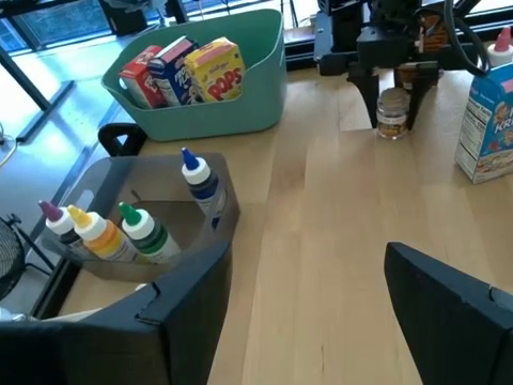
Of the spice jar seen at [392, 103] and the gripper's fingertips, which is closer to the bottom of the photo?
the gripper's fingertips

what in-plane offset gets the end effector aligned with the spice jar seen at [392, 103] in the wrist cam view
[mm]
140 mm to the right / 16 mm up

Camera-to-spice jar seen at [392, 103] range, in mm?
445 mm

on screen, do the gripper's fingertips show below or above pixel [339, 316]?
above

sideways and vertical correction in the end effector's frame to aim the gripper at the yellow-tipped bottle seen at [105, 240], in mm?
190 mm to the left / 112 mm down

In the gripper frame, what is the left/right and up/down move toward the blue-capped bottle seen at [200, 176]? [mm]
92 mm to the left / 53 mm down

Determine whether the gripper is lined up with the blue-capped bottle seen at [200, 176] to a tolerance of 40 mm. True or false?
false

